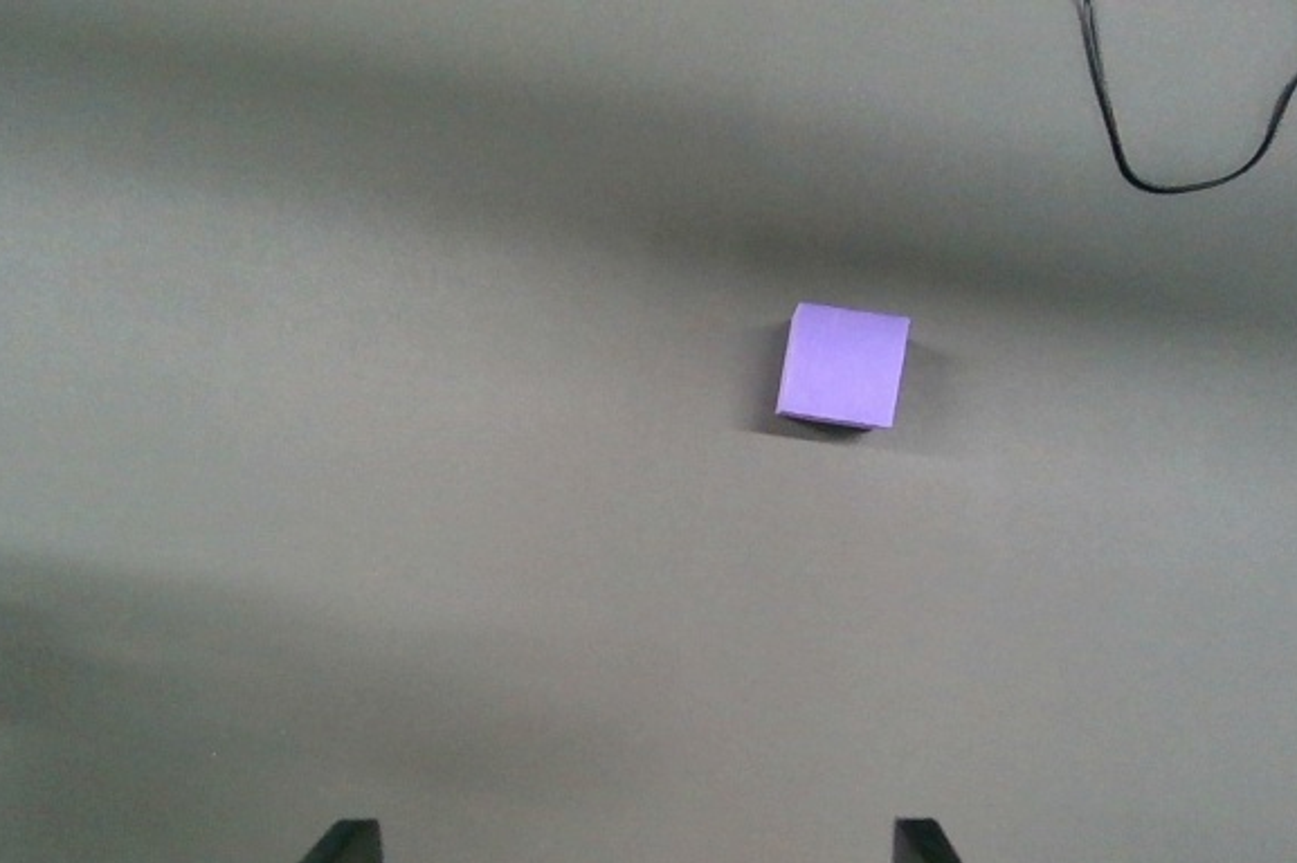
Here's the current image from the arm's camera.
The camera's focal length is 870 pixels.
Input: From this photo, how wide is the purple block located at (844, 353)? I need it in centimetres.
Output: approximately 6.4cm
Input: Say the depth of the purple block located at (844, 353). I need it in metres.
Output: approximately 0.476m
